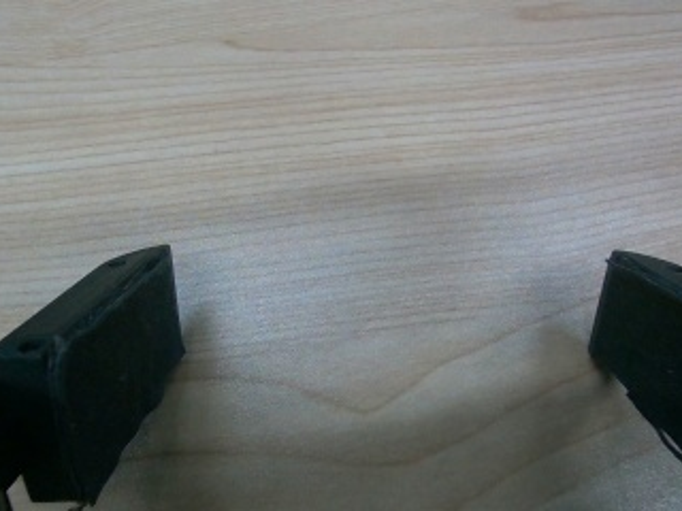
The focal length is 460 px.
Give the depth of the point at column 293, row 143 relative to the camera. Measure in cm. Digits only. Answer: 12
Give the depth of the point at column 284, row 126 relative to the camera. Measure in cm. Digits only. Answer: 12
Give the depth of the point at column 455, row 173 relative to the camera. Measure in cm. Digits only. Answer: 11
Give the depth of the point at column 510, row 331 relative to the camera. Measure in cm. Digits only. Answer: 10
